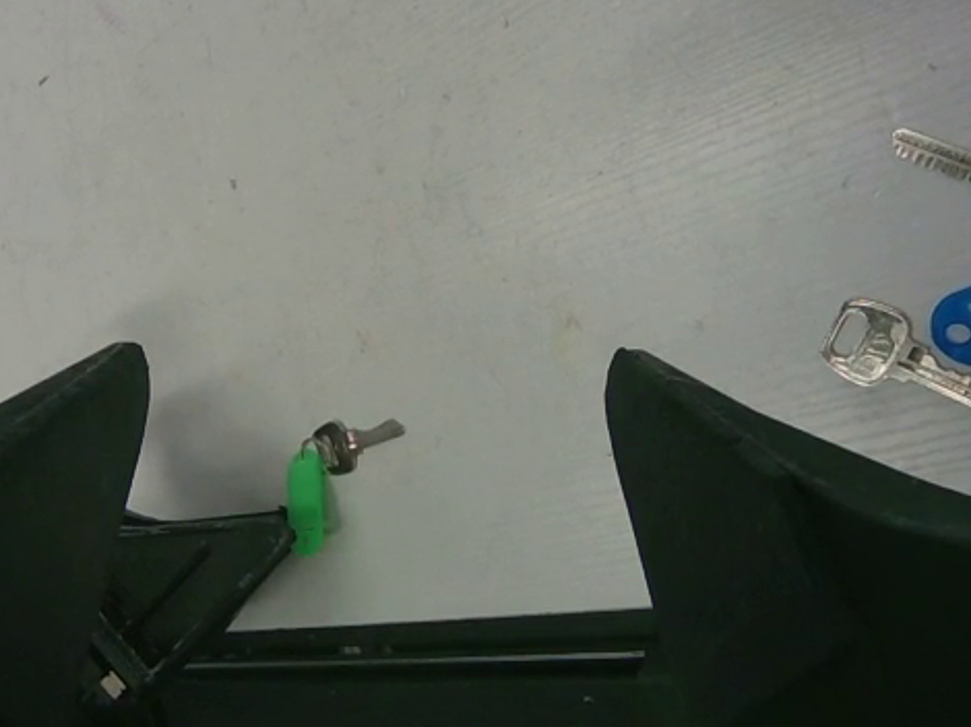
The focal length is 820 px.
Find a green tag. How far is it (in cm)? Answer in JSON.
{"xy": [306, 480], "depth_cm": 38.3}
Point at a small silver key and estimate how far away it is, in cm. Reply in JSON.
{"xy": [885, 352], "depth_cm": 23.9}
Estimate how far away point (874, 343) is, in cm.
24.1
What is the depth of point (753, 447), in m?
0.095
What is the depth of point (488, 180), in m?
0.317
